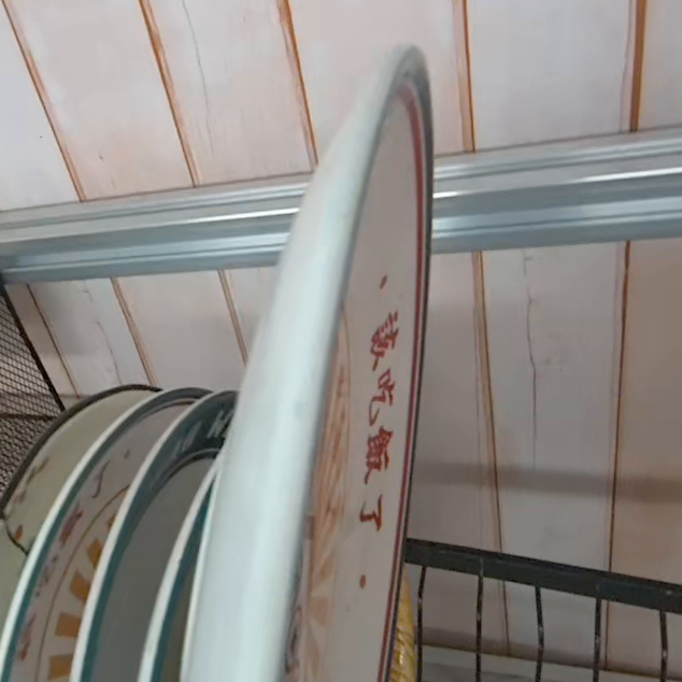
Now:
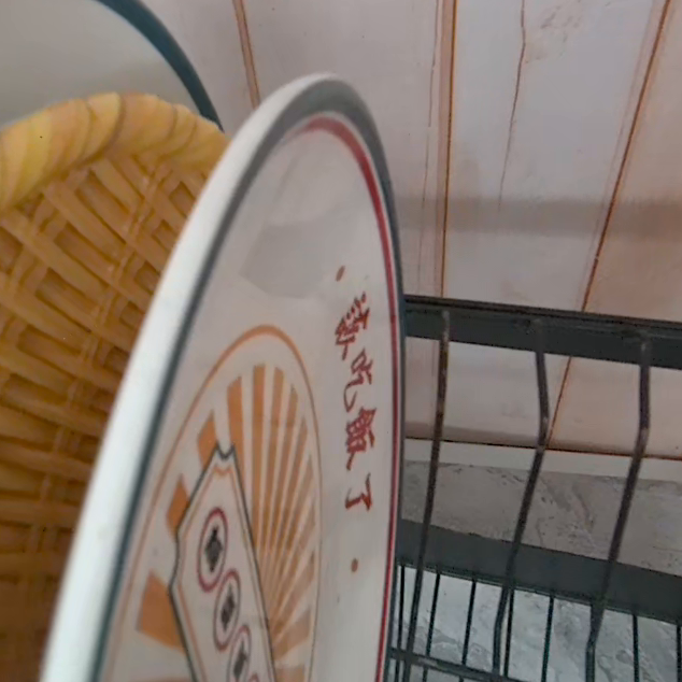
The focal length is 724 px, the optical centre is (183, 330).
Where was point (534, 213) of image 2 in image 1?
[560, 476]
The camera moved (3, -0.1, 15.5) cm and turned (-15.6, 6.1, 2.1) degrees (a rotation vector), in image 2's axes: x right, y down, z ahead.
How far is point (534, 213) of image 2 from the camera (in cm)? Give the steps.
In image 1: (560, 476)
Lens distortion: small, but non-square pixels can throw off triangulation
Depth: about 31.3 cm
